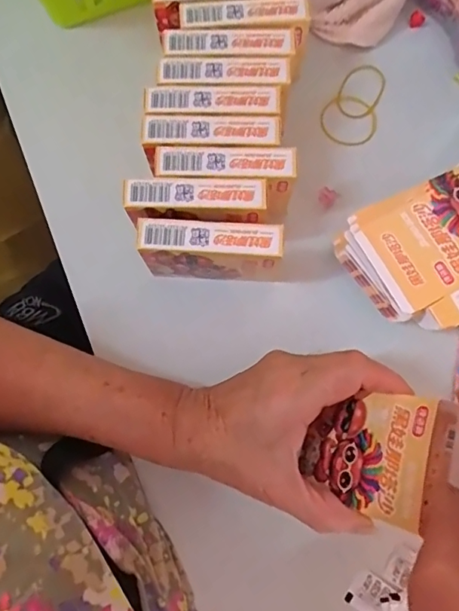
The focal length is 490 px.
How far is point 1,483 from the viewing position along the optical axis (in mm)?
227

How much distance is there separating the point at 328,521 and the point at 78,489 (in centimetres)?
14.5

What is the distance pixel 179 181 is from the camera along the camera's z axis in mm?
304

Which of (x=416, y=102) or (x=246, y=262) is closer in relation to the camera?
(x=246, y=262)

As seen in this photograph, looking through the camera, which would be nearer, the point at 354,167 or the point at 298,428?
the point at 298,428

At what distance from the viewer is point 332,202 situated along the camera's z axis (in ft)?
1.205

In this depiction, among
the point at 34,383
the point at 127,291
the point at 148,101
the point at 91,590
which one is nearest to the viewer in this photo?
the point at 91,590

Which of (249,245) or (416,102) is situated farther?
(416,102)

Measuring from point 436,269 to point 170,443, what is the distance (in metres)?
0.197

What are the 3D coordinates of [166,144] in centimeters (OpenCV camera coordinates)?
(-4.1, -10.3, 30.9)

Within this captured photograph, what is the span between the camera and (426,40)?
15.72 inches

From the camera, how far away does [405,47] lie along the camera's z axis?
1.306 feet

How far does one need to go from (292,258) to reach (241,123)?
0.105 m

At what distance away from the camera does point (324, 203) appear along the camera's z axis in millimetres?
367

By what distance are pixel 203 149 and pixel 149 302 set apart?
11.8cm

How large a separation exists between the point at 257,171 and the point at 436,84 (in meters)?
0.195

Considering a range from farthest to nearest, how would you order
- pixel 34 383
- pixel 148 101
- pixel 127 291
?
pixel 127 291, pixel 148 101, pixel 34 383

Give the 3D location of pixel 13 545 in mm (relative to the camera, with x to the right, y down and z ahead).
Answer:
(-94, 105, 213)

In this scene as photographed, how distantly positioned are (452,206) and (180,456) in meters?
0.234

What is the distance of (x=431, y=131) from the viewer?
38.1 cm

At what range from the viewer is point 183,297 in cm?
36.0

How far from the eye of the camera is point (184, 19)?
330mm

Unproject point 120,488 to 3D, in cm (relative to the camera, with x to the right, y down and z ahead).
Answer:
(-6.8, 11.4, 30.5)
